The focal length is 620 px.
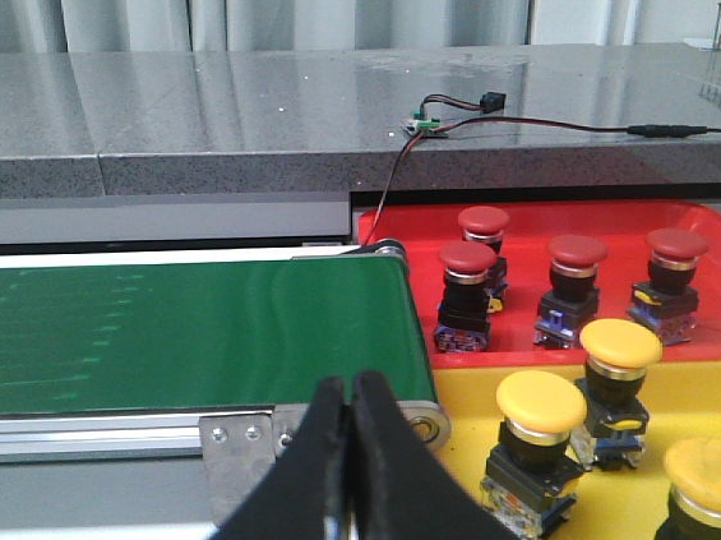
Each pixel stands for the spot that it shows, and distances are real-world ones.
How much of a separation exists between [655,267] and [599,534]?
0.620ft

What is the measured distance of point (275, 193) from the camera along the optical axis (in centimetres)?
58.5

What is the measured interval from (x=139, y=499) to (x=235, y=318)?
4.05 inches

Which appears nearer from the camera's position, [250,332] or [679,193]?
[250,332]

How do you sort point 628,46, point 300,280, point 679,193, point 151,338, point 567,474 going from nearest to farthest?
point 567,474, point 151,338, point 300,280, point 679,193, point 628,46

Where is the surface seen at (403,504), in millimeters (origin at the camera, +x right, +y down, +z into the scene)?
(5, 27, 74)

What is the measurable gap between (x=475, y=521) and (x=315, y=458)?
23 mm

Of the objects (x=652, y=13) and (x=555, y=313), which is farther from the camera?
(x=652, y=13)

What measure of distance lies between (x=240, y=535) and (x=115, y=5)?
1.20 m

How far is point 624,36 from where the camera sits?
1061 mm

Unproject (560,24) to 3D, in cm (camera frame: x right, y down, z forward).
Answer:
(34.1, -41.7, 106.6)

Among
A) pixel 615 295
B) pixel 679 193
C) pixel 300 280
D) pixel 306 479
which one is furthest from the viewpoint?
pixel 679 193

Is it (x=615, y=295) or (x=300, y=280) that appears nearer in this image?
(x=300, y=280)

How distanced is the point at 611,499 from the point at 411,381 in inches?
4.75

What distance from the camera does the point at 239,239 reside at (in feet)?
1.99

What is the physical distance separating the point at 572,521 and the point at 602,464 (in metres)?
0.04

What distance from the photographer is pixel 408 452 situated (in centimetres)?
8.6

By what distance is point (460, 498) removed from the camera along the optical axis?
7.5 centimetres

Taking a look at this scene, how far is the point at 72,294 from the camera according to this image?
1.257 feet

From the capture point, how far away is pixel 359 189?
56.5 centimetres

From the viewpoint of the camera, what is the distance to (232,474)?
11.73 inches

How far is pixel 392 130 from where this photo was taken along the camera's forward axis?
604 millimetres

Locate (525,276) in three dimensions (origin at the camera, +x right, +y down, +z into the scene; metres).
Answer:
(0.140, 0.005, 0.533)
